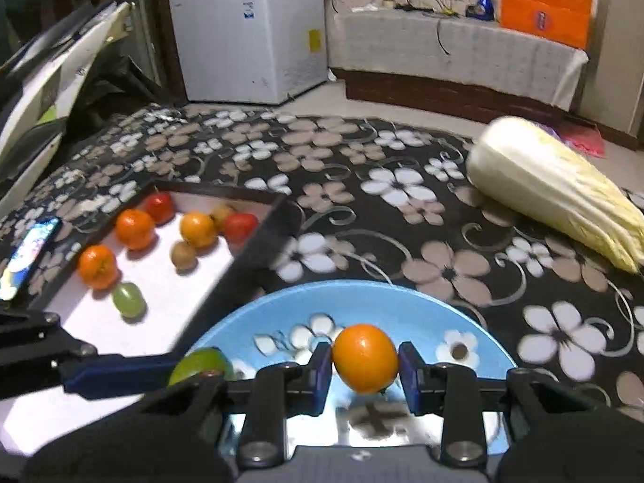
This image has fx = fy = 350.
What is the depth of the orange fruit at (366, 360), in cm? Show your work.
True size ~ 2.9 cm
Endpoints: (351, 326), (380, 390)
Size in the image = sqrt((380 - 351)**2 + (390 - 326)**2) = 70 px
Distance = focal length * true size / size in the image = 350 * 2.9 / 70 = 14.5 cm
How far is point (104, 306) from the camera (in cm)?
25.0
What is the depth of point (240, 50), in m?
1.570
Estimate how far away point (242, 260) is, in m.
0.238
